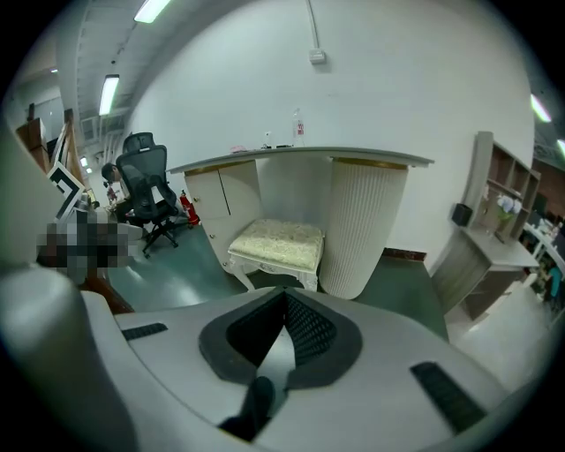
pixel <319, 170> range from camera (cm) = 76.1
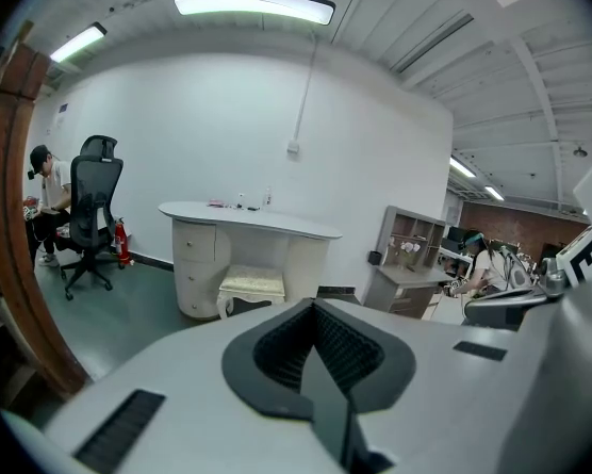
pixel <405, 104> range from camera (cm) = 116.3
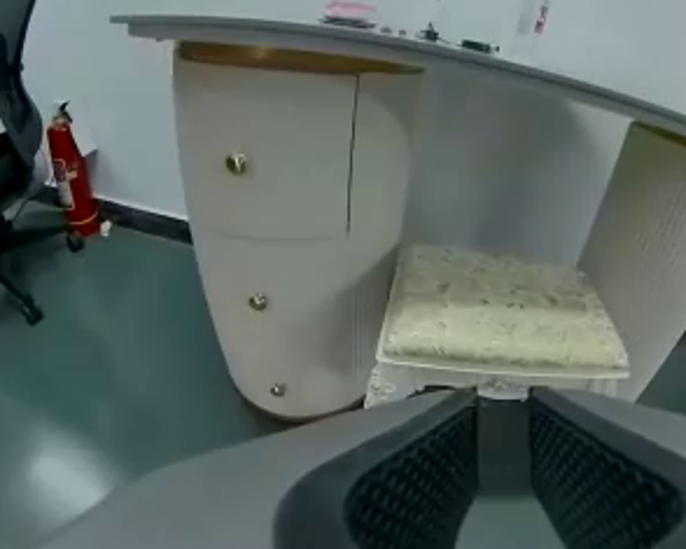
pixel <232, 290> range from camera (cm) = 58.7
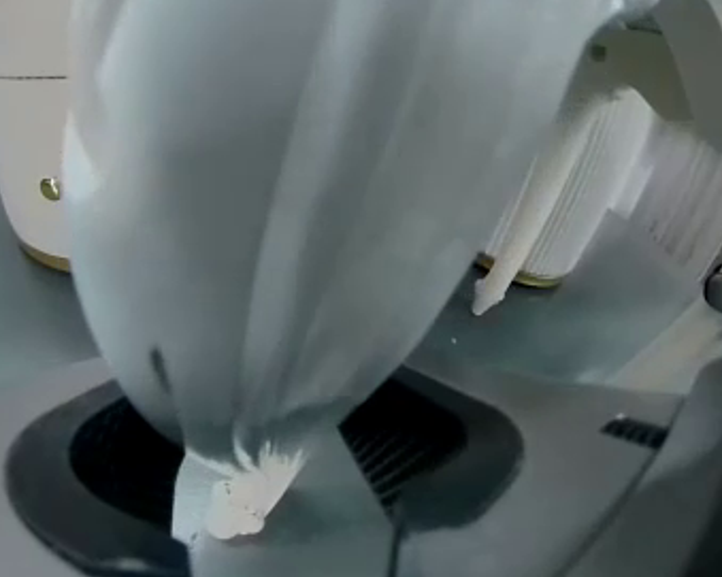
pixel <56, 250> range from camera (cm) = 27.6
